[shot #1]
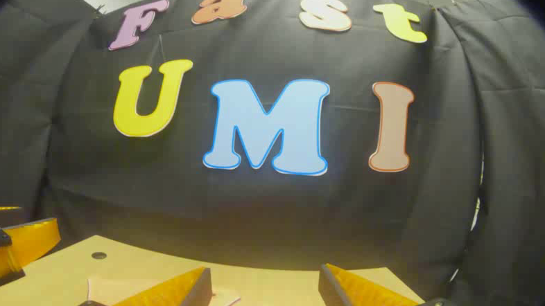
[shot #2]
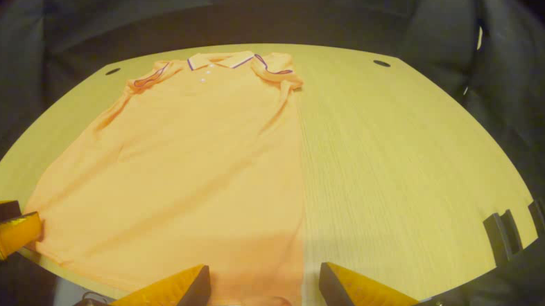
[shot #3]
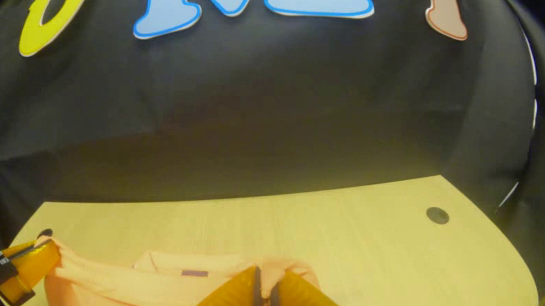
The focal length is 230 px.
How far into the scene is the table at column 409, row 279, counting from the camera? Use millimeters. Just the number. 221
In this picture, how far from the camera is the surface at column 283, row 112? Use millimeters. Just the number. 339
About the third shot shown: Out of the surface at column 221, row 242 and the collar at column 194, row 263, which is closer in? collar at column 194, row 263
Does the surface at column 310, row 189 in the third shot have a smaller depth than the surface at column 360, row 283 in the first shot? No
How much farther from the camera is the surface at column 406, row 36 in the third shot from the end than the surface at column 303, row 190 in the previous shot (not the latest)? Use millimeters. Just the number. 375
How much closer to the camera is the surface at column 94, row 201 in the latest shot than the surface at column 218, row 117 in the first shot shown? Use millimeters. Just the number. 250
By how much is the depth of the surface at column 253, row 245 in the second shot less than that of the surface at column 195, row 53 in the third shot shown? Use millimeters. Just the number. 108
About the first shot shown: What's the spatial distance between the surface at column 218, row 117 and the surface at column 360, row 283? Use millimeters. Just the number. 608
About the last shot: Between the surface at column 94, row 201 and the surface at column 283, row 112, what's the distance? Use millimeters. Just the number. 474
